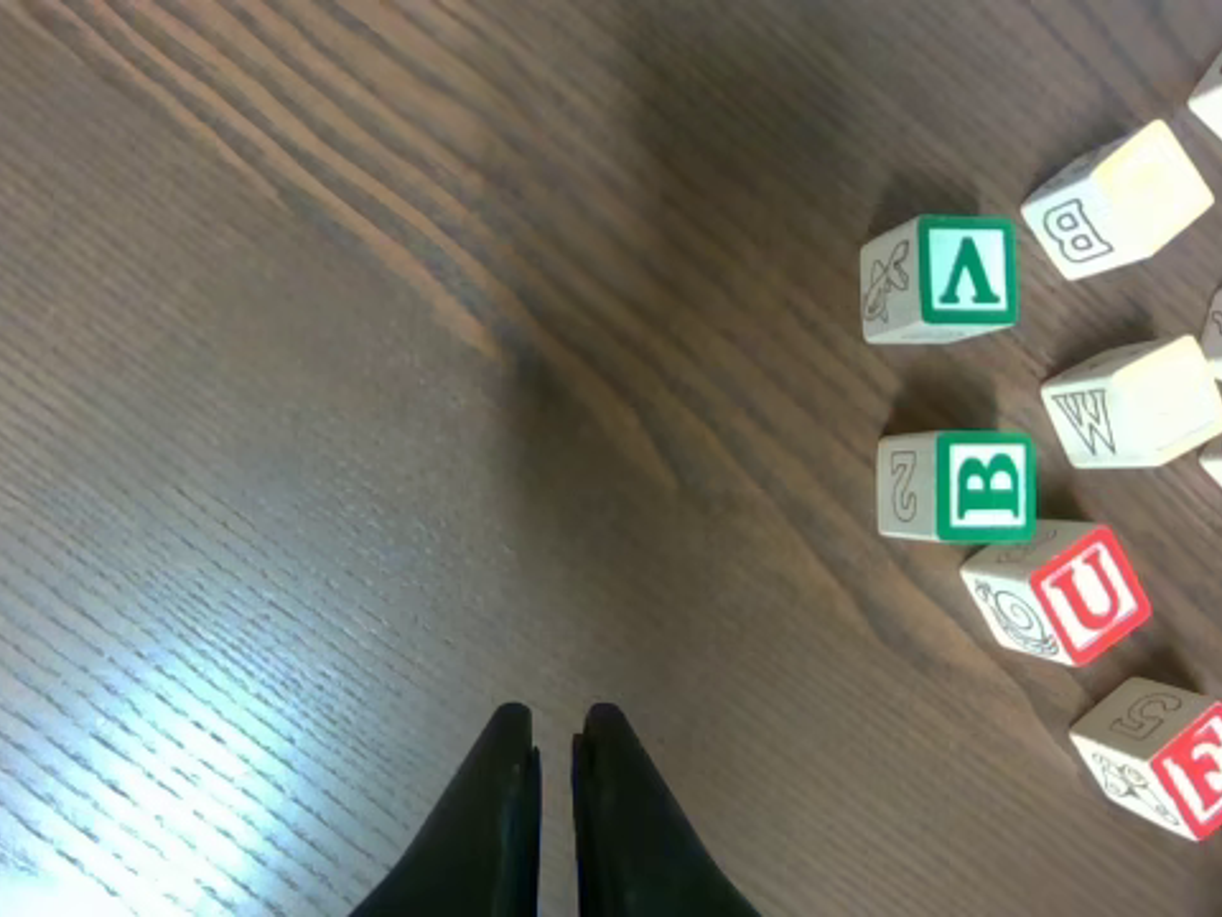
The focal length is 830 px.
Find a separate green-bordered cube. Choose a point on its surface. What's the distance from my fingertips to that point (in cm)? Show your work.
Where the fingertips would meet: at (540, 752), depth ≈ 9.5 cm
Separate green-bordered cube: at (986, 467), depth ≈ 22.6 cm
Ahead = object depth - fingertip depth = 22.6 - 9.5 = 13.1 cm
Right of the fingertips ≈ 12.1 cm
Down from the fingertips ≈ -3.2 cm
Straight-line distance = √(ahead² + right² + down²) = √(13.1² + 12.1² + (-3.2)²) = 18.1 cm
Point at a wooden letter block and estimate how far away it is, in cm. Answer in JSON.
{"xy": [1162, 742], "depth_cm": 23.4}
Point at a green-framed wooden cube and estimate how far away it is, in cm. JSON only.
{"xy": [940, 263], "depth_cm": 22.5}
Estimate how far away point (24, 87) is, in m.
0.220
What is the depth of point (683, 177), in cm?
24.7
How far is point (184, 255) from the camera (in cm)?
22.5
